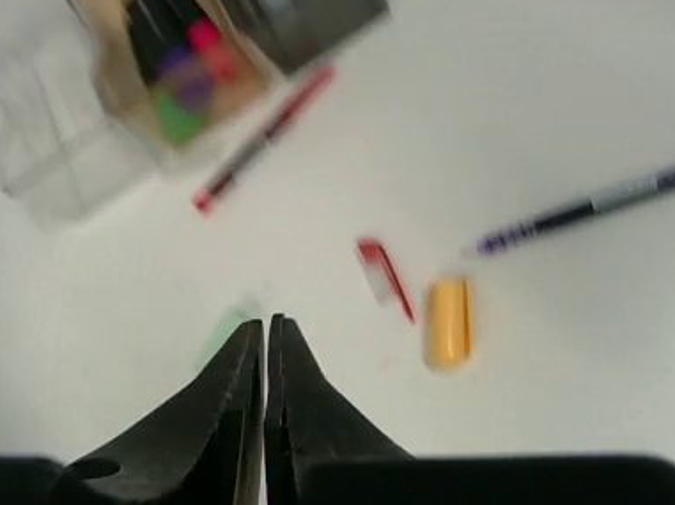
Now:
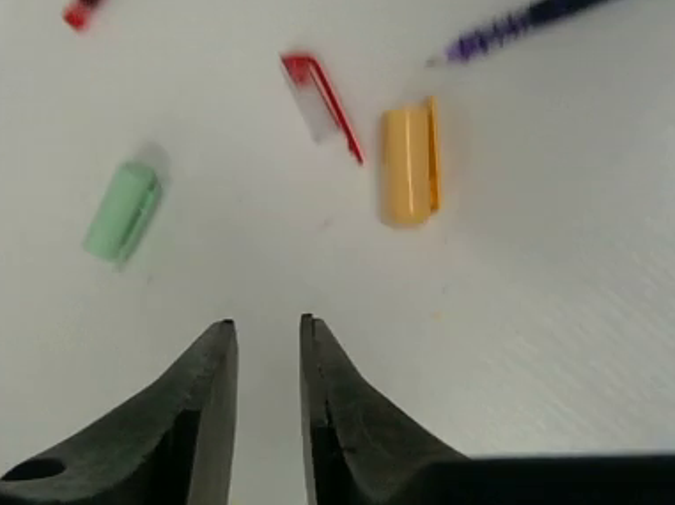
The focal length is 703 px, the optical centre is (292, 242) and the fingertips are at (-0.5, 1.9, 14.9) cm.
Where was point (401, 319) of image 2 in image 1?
[439, 442]
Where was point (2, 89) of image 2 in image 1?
[136, 250]
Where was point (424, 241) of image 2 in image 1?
[458, 382]
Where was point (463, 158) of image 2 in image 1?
[489, 323]
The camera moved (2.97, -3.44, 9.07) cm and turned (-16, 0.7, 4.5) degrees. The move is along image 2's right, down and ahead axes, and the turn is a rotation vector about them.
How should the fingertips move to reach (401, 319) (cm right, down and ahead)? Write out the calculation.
Same point in image 1: (439, 442)
Lens distortion: small
With the camera's turn undone = (439, 442) rotated by (16, -0.7, -4.5) degrees = (432, 229)
Shift in y = 229 - 319 = -90 px
Pixels from centre = 229 - 242 = -13 px
Depth = (focal length · move down - pixels from centre · move ahead) / shift = (703 · (-3.44) - (-13) · 9.07) / (-90) = (-2418.32 - (-117.91)) / (-90) = -2300.41 / (-90) = 25.6 cm
Right of the camera = (x - centre x) · depth / focal length = (401 - 292) · 25.6 / 703 = 4.0 cm
Down from the camera = (y - centre y) · depth / focal length = (319 - 242) · 25.6 / 703 = 2.8 cm
From the fingertips = (right, down, depth) - fingertips = (4.0, 2.8, 25.6) - (-0.5, 1.9, 14.9) = (4.5, 0.9, 10.7) cm
Between the fingers? no
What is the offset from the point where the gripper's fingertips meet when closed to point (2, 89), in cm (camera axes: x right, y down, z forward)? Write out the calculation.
Same point in image 1: (136, 250)
Lens distortion: small
With the camera's turn undone = (136, 250) rotated by (16, -0.7, -4.5) degrees = (115, 62)
Shift in x = 115 - 2 = 113 px
Pixels from centre = 115 - 292 = -177 px
Depth = (focal length · move right - pixels from centre · move ahead) / shift = (703 · 2.97 - (-177) · 9.07) / 113 = (2087.91 - (-1605.39)) / 113 = 3693.3 / 113 = 32.7 cm
Right of the camera = (x - centre x) · depth / focal length = (2 - 292) · 32.7 / 703 = -13.5 cm
Down from the camera = (y - centre y) · depth / focal length = (89 - 242) · 32.7 / 703 = -7.1 cm
From the fingertips = (right, down, depth) - fingertips = (-13.5, -7.1, 32.7) - (-0.5, 1.9, 14.9) = (-13.0, -9.0, 17.8) cm
Between the fingers? no
